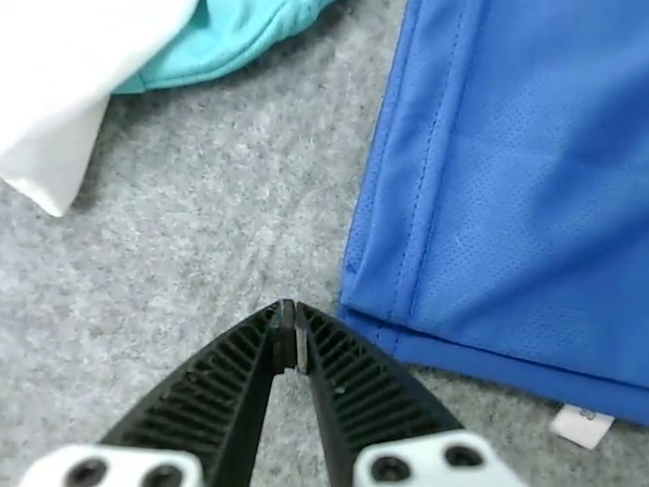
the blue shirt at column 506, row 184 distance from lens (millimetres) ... 129
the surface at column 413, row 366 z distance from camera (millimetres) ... 139
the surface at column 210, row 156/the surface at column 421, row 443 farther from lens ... surface at column 210, row 156
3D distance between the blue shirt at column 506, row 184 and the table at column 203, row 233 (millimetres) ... 91
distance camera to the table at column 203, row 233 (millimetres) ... 146
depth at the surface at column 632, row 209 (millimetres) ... 125
